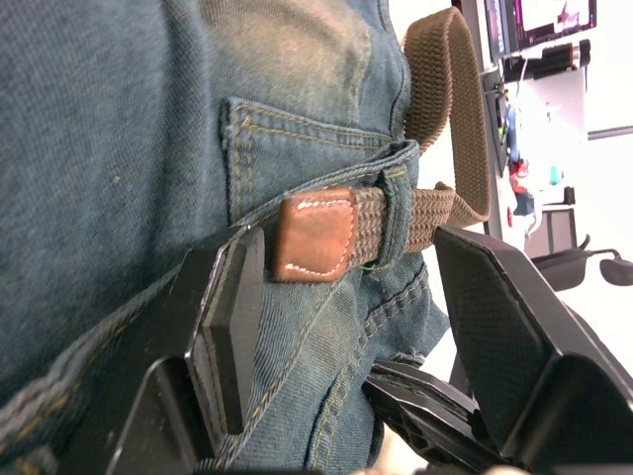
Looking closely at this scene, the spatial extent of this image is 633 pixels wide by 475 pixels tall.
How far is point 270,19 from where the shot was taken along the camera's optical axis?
12.7 cm

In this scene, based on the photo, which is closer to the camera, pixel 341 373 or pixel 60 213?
pixel 60 213

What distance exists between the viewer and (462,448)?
0.159m

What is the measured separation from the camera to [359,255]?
0.479ft

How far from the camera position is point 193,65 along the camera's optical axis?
0.306 ft

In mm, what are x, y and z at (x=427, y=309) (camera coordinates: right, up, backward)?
(58, -37, -199)

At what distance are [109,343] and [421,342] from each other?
17.0 centimetres

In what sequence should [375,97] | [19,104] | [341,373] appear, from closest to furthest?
[19,104] < [341,373] < [375,97]

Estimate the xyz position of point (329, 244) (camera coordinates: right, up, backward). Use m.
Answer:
(0.005, -0.003, -0.124)

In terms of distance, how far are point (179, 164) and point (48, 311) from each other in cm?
4.1

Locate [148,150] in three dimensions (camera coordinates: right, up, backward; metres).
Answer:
(-0.037, 0.019, -0.086)

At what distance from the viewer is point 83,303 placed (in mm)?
76

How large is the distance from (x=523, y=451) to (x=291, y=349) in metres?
0.071

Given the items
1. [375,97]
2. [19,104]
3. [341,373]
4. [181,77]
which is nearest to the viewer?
[19,104]

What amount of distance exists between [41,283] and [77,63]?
40mm

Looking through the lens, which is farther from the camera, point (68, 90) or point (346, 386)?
point (346, 386)

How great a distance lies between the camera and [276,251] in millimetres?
109

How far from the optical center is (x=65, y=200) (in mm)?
70

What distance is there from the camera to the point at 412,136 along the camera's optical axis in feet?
0.859

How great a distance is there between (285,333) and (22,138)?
0.263 feet

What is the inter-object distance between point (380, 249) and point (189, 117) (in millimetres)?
96

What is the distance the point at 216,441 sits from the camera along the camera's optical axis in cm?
6.5

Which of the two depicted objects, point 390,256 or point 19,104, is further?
point 390,256
